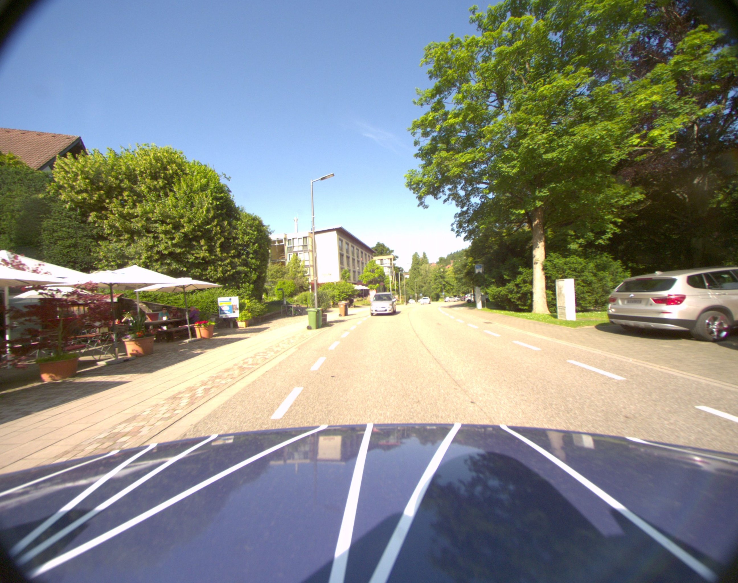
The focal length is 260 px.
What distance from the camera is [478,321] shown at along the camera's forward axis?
13220mm

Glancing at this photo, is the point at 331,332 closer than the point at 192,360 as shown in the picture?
No

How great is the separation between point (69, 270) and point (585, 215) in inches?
1024

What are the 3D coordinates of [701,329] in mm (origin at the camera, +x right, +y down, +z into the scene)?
(7448, 780, 5838)

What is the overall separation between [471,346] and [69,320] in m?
10.0

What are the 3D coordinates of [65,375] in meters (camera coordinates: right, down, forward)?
(-6.35, 1.69, 5.39)

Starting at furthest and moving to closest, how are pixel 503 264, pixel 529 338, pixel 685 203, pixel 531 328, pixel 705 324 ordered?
pixel 685 203, pixel 503 264, pixel 531 328, pixel 529 338, pixel 705 324

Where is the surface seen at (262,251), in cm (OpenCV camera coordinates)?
(-688, -271, 1658)

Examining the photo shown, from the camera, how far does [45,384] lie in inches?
205

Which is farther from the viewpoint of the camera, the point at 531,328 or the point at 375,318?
the point at 375,318

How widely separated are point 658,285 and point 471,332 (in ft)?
16.6

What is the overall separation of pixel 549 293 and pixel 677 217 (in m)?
19.2

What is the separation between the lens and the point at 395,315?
62.3ft

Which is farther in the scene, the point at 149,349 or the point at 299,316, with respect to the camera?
the point at 299,316

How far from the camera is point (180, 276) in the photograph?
1399cm

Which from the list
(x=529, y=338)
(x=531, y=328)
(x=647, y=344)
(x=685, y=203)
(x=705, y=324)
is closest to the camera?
(x=705, y=324)

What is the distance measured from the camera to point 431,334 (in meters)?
9.87

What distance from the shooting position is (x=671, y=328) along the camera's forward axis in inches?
231

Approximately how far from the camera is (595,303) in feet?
44.5

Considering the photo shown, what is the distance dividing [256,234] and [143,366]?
10.6 metres

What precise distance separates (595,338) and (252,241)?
1664 centimetres

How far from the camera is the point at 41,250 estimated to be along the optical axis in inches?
452

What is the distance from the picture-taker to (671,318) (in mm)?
5906
